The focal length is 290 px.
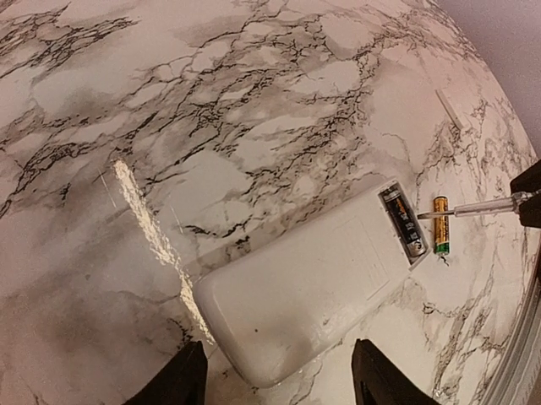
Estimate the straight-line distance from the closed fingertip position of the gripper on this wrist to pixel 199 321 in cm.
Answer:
3.9

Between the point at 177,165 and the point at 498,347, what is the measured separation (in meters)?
0.303

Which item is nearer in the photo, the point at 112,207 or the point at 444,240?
the point at 112,207

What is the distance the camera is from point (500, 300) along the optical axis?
0.672 ft

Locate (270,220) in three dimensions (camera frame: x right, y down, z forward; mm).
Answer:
(-2, 6, 137)

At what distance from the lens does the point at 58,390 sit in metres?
0.079

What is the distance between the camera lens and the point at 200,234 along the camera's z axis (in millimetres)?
122

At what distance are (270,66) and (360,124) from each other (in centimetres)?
7.1

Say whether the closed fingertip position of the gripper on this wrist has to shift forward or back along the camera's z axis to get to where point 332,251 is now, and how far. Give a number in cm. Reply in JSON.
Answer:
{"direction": "forward", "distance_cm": 3.2}

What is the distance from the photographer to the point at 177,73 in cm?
13.9

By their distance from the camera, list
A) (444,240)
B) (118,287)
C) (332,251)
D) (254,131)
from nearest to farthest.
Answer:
(118,287) → (332,251) → (254,131) → (444,240)

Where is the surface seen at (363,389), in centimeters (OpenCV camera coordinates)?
(2.9, 6.0, 7.9)

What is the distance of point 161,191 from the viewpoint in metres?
0.121

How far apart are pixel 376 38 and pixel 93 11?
239mm

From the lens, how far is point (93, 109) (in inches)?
4.56

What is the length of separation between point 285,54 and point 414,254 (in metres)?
0.150

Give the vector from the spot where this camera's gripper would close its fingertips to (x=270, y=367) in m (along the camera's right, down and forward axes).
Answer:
(-0.003, 0.009, 0.007)

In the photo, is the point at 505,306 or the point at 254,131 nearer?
the point at 254,131

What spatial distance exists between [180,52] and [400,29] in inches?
10.00

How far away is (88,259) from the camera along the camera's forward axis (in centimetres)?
10.0

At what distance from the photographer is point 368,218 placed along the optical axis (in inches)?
5.41

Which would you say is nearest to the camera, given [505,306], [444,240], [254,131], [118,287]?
[118,287]

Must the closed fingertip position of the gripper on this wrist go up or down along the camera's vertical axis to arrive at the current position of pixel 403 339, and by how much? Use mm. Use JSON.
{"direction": "down", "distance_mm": 27}

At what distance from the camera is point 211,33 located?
155mm

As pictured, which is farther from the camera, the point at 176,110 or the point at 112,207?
the point at 176,110

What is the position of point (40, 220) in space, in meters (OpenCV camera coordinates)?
(-0.102, 0.005, 0.095)

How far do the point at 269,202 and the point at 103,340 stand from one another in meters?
0.099
